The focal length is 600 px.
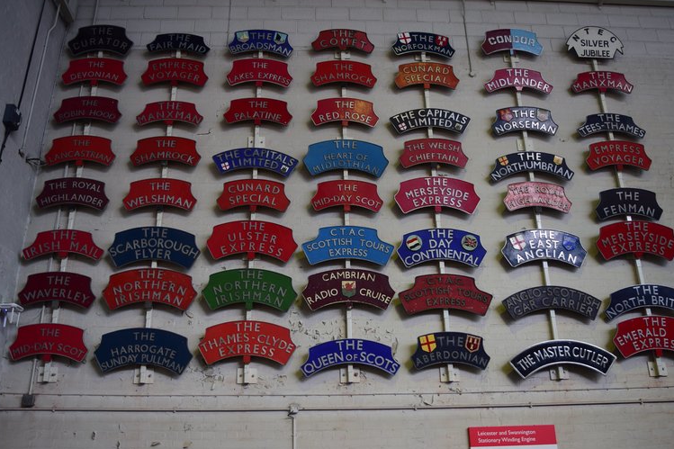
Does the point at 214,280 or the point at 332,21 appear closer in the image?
the point at 214,280

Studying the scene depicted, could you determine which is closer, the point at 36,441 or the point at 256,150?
the point at 36,441

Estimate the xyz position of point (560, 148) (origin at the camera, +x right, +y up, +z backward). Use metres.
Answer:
(2.39, 0.81, -6.47)

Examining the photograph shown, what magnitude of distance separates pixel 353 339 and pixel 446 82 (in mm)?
3065

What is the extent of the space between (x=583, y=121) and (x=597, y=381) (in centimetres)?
283

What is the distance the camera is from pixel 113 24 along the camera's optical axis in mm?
6938

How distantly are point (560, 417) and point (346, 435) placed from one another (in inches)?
75.1

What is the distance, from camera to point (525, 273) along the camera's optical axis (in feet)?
19.3

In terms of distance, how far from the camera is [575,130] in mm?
6582

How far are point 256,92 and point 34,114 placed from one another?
2262mm

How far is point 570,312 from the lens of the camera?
575 centimetres

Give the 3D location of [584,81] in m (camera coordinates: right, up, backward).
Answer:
(2.76, 1.60, -6.73)

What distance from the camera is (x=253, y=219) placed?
231 inches

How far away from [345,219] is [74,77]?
11.1 ft

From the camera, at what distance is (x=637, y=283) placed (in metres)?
5.91

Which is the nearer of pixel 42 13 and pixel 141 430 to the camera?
pixel 141 430

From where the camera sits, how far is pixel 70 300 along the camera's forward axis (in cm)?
551

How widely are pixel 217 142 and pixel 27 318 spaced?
2.47m

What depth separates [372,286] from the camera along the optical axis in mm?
5575

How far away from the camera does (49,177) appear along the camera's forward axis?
6.14 metres

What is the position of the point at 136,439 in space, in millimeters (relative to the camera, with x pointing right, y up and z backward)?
(-1710, -1833, -5150)
